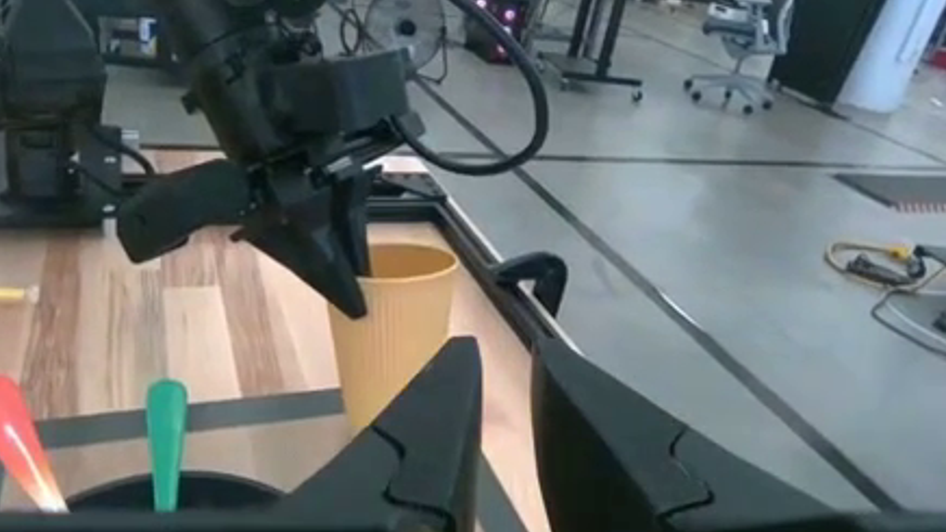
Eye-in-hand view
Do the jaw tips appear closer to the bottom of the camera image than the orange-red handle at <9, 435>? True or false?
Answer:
False.
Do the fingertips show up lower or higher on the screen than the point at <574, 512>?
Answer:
Higher.
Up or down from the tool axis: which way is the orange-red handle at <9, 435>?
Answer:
Down.
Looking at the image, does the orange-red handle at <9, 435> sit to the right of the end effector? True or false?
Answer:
False.
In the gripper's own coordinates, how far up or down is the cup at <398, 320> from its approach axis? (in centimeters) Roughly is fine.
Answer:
11 centimeters down.
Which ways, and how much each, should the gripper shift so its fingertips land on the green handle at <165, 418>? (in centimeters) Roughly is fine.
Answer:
13 centimeters left / 12 centimeters down / 16 centimeters forward.
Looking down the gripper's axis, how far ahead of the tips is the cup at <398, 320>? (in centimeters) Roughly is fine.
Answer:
24 centimeters.
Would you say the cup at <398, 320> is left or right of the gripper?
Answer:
Left.
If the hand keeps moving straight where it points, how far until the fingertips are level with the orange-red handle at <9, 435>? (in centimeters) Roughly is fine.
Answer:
13 centimeters.
